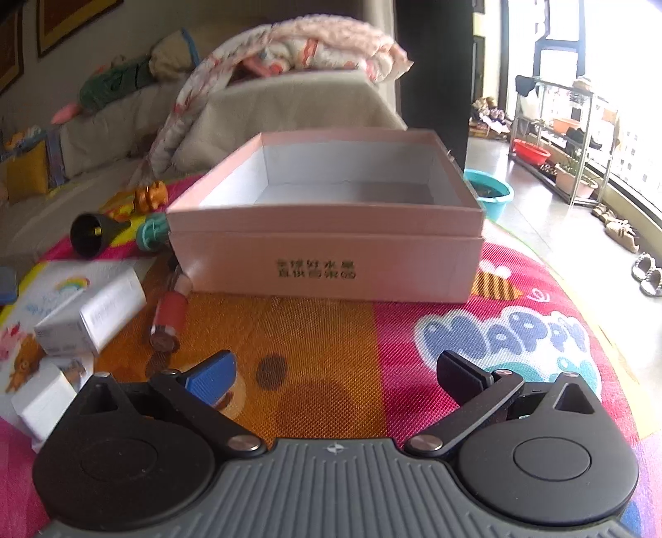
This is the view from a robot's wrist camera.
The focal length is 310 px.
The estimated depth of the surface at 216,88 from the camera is 0.404 meters.
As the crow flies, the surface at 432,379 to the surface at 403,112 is 0.881 meters.
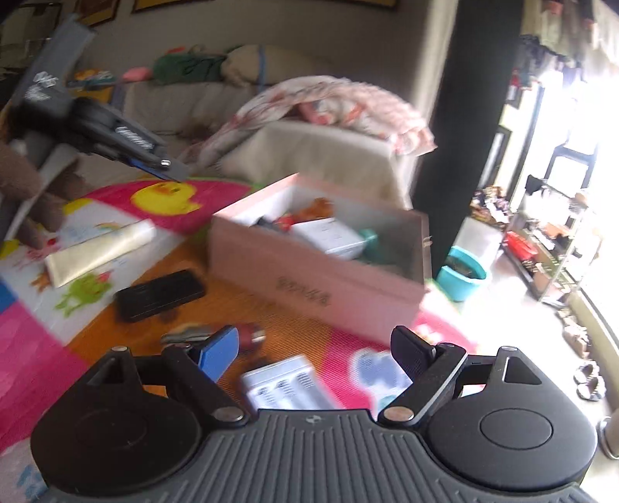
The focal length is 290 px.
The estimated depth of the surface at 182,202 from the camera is 0.409 meters.
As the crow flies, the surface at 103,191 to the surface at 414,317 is 0.494 meters.
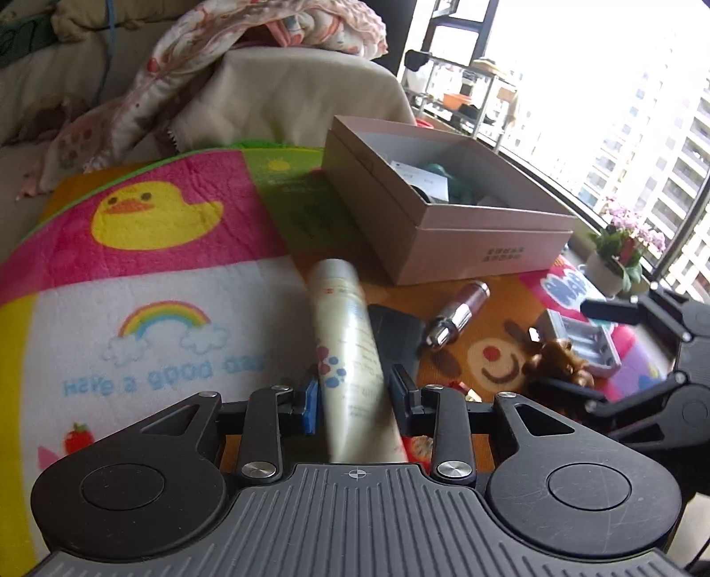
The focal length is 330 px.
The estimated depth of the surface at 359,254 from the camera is 0.258 meters.
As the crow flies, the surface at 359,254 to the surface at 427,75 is 2.693 meters.
